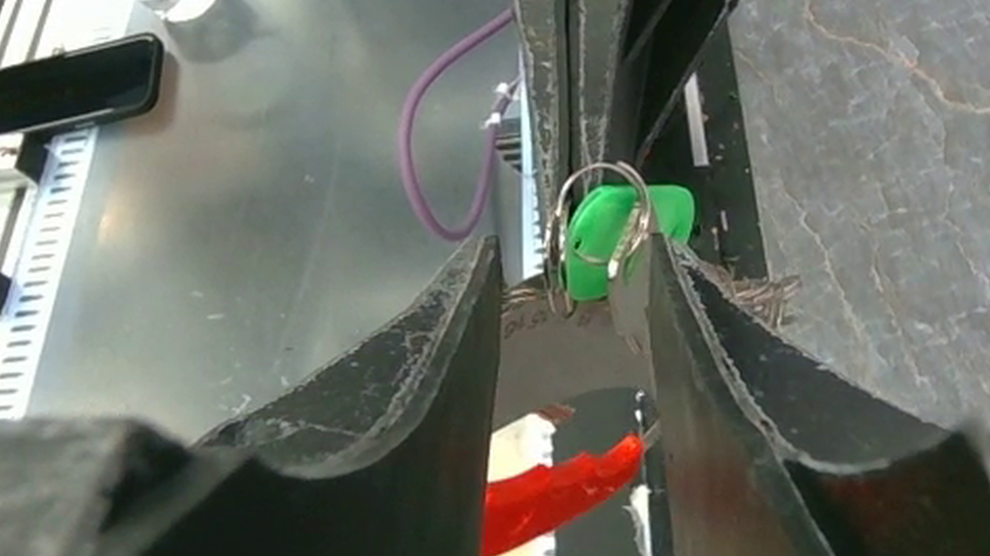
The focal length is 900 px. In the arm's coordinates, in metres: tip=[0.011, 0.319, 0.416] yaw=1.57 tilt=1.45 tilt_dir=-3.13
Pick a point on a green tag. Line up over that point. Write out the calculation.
Green tag: pixel (599, 221)
Going straight down, the gripper lands at: (598, 326)
Offset right in the image ≈ 0.003 m
Offset up in the image ≈ 0.012 m
Image right, in the arm's axes = (cos(yaw), sin(yaw)) = (cos(1.57), sin(1.57)) = (0.001, 1.000)
Image up, in the arm's axes = (-sin(yaw), cos(yaw)) = (-1.000, 0.001)
Move = offset right · image right + offset up · image up = 0.003 · (0.001, 1.000) + 0.012 · (-1.000, 0.001) = (-0.012, 0.003) m
Goal = tip + move = (0.011, 0.319) + (-0.012, 0.003) = (-0.001, 0.322) m
Length of the move = √((-0.012)² + 0.003²) = 0.012 m
Lined up before moving (within 0.02 m)? 0.012 < 0.02, so yes
